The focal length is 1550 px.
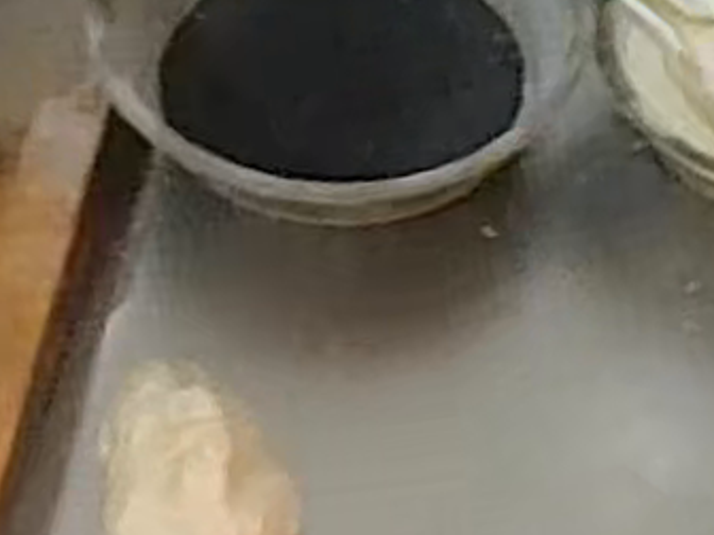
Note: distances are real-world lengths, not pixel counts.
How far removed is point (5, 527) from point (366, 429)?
0.653ft

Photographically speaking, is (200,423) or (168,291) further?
(168,291)

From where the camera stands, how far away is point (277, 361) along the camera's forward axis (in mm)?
688

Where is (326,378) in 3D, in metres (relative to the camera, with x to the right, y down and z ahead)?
(-0.014, 0.050, 0.696)

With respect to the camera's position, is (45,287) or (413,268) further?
(413,268)

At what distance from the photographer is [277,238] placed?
681 mm

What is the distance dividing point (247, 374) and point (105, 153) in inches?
4.87

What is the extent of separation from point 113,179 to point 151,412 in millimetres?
114

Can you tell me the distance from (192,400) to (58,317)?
7.3cm

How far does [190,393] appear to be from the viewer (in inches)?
21.81

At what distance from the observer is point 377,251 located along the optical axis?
2.270 ft

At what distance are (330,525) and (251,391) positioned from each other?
7.2 centimetres

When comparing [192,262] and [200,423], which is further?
[192,262]

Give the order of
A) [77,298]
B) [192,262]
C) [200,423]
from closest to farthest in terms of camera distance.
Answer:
[200,423], [77,298], [192,262]

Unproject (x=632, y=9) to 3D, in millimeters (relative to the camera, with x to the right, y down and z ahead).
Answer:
(112, -105, 629)

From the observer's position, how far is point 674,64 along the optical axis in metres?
0.630

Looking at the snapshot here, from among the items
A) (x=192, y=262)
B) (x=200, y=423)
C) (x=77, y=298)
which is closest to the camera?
(x=200, y=423)

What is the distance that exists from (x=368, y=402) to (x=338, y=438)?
21mm

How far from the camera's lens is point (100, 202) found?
0.618 meters

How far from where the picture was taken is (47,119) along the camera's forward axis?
2.084 feet

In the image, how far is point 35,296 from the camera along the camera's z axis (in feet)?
1.928

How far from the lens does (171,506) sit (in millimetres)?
532

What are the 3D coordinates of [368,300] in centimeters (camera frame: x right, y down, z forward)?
(0.5, 1.5, 69.5)
